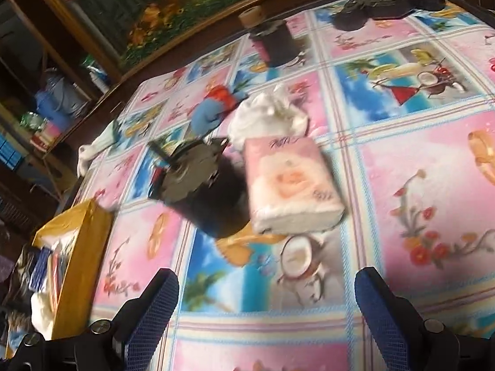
Operator: Does the pink tissue pack measure more than 4.9 inches in width?
Robot: No
Operator: Considering only the vertical axis of the image, is the pink tissue pack down or up from the white cloth at [266, 114]?
Robot: Down
Operator: To get the tan cap at [253, 17] to the white cloth at [266, 114], which way does it have to go in the frame: down or up?
Robot: Down
Operator: Toward the pink tissue pack: does the tan cap at [253, 17] go closer to the camera or farther from the camera?
Robot: Closer
